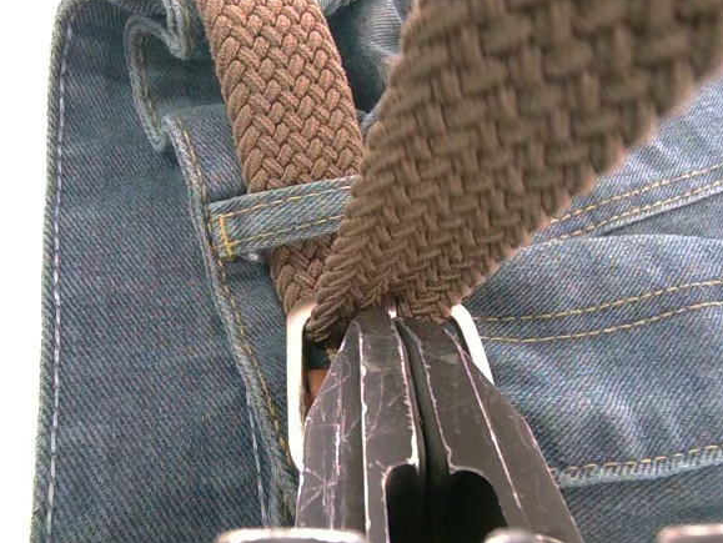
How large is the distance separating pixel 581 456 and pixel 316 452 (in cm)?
6.7

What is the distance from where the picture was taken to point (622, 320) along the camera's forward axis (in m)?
0.118

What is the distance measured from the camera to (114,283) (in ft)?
0.363

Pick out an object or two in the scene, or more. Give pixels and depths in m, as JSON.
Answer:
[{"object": "silver buckle", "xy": [294, 352], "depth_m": 0.098}]

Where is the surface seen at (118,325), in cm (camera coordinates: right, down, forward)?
(-5.3, 1.2, 10.7)

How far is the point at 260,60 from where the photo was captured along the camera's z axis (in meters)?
0.106

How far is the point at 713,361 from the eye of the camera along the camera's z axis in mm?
115

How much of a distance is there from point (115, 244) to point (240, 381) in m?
0.046

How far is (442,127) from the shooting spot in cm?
6.2

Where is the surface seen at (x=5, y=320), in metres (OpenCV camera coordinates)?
(-0.084, 0.012, 0.114)

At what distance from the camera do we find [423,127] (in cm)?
6.3

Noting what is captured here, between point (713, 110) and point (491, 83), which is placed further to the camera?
point (713, 110)

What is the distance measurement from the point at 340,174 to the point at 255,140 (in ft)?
0.064

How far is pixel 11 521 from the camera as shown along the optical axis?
0.095 meters

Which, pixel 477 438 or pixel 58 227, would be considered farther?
pixel 58 227

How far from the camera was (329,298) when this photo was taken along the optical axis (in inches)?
3.71

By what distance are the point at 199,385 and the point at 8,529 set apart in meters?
0.045
